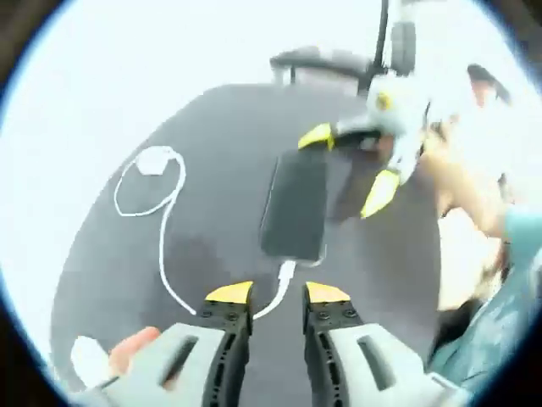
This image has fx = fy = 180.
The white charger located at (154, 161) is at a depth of 28 centimeters.
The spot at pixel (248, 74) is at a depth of 72 centimeters.
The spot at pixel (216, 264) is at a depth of 20 centimeters.
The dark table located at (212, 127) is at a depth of 38 centimeters.
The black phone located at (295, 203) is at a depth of 25 centimeters.
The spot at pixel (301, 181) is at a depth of 28 centimeters.
